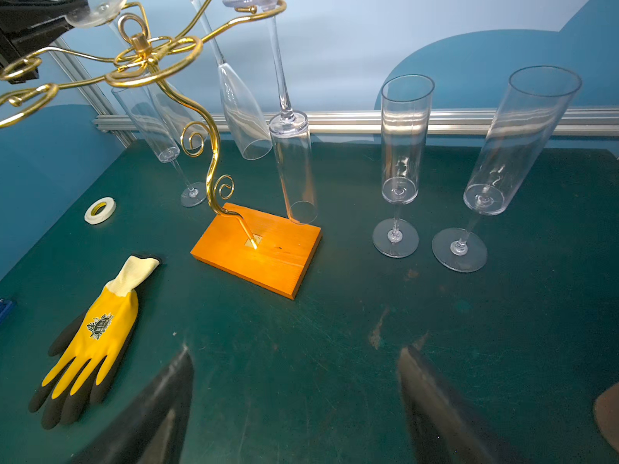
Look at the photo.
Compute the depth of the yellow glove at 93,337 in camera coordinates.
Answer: 39.3 centimeters
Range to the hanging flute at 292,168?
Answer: 31.0 centimeters
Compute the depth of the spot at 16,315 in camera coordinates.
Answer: 47.3 centimeters
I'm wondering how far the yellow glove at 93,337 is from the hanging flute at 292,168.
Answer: 40.2 centimeters
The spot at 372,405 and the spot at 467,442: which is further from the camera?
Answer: The spot at 372,405
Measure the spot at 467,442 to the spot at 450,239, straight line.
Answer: 40.3 centimeters
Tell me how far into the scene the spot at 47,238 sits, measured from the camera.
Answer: 58.8 centimeters
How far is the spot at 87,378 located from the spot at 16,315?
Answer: 27.9 centimeters
